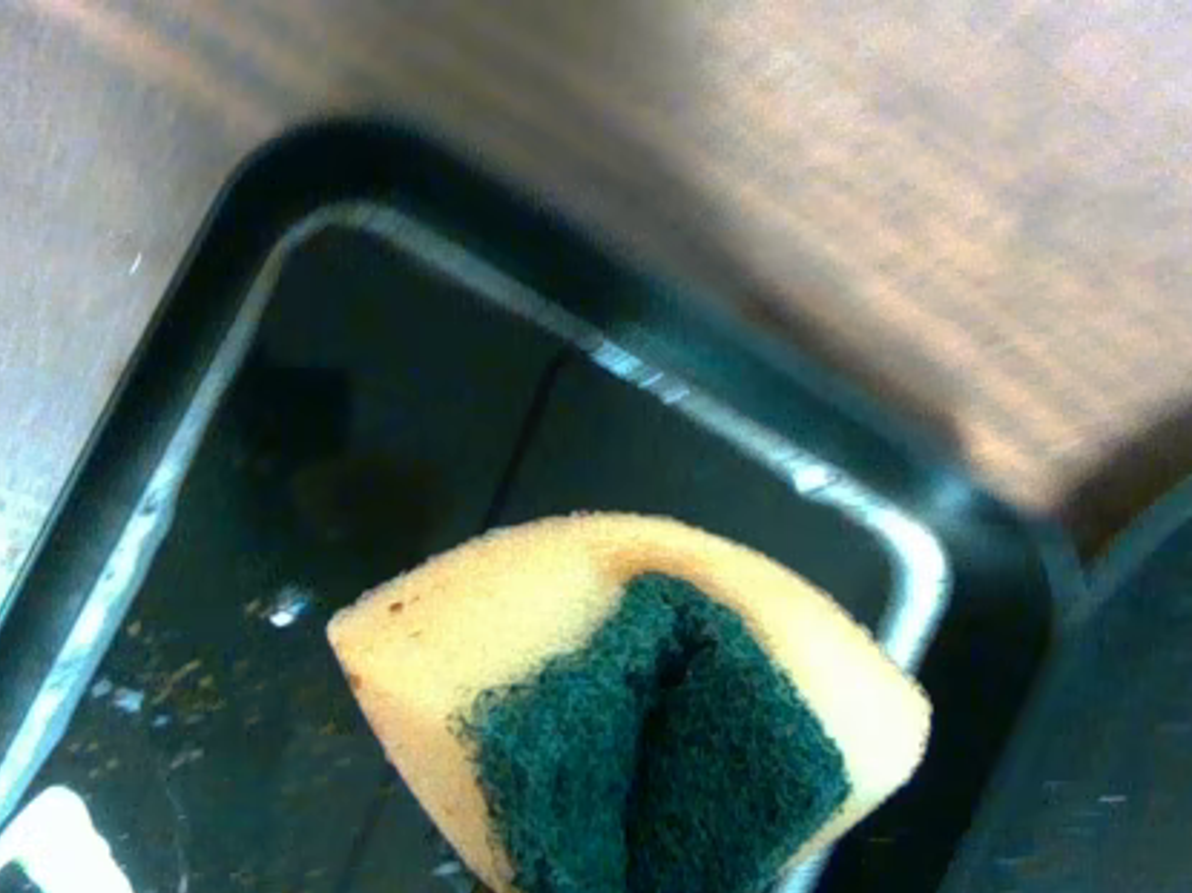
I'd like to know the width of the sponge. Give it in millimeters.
37
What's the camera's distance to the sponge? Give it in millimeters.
77
